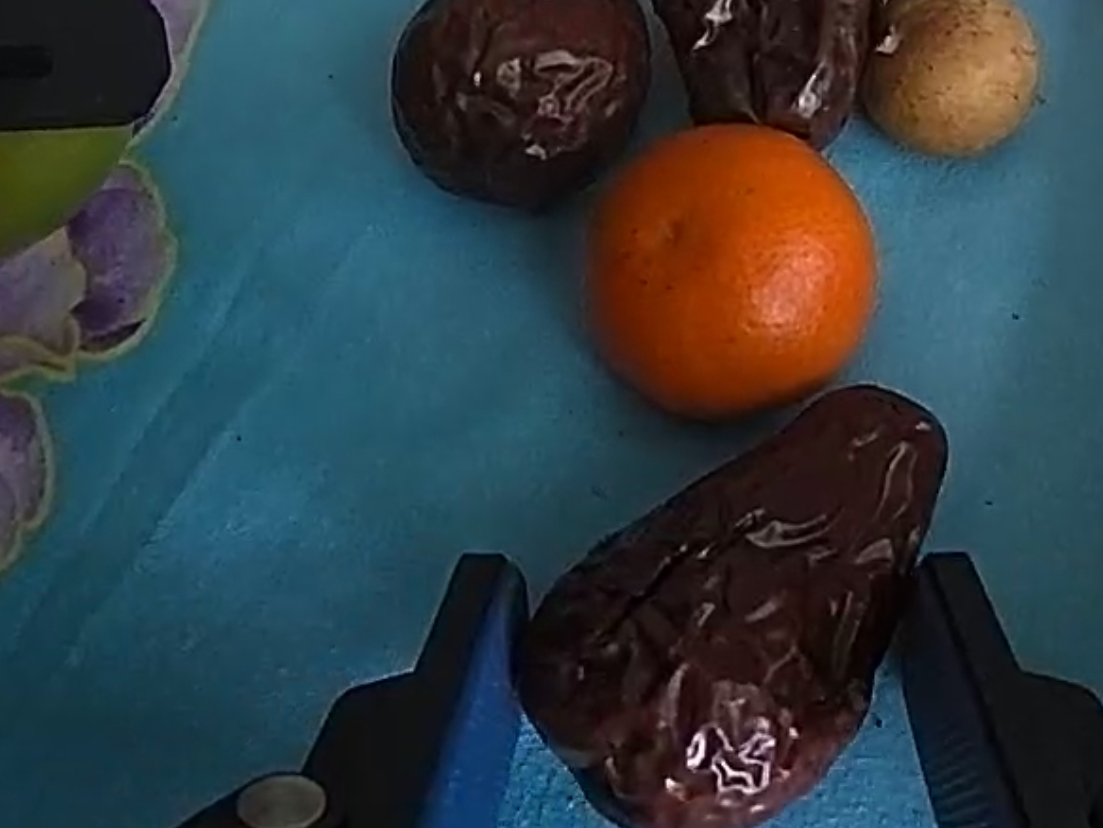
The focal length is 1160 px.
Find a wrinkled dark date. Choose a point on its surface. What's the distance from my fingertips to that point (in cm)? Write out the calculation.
Where the fingertips would meet: at (712, 607), depth: about 12.9 cm
Wrinkled dark date: at (703, 656), depth: about 10.7 cm
Forward = object depth - fingertip depth = 10.7 - 12.9 = -2.2 cm
Right of the fingertips: about -0.1 cm
Down from the fingertips: about -0.1 cm
Total distance = sqrt(forward^2 + right^2 + down^2) = sqrt((-2.2)^2 + (-0.1)^2 + (-0.1)^2) = 2.2 cm
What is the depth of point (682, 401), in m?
0.136
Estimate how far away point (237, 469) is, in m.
0.146
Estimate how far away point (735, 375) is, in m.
0.132
